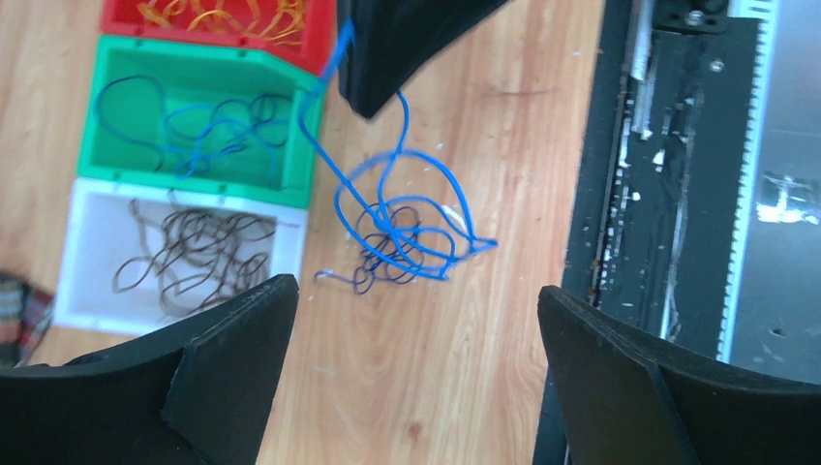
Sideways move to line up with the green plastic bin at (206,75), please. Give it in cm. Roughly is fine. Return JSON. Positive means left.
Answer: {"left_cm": 19}
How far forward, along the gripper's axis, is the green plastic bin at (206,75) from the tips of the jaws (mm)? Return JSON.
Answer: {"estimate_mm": 266}
